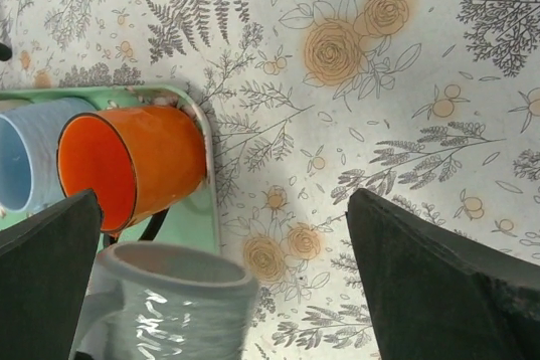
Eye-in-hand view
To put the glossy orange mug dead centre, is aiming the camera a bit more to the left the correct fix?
Yes.
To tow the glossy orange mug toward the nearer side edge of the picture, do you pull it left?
Yes.
